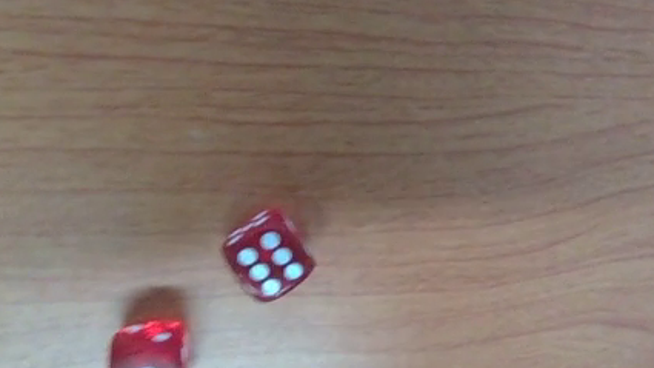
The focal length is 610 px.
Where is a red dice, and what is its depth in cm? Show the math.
Location: (268, 256)
Edge pixels: (238, 276), (299, 235)
Size in pixels = sqrt((299 - 238)**2 + (276 - 235)**2) = 73 px
Physical size ~ 1.6 cm
Depth = focal length * physical size / size in pixels = 610 * 1.6 / 73 = 13.4 cm
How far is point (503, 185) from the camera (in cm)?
15.2
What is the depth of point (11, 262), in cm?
13.3
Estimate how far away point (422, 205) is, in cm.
14.9
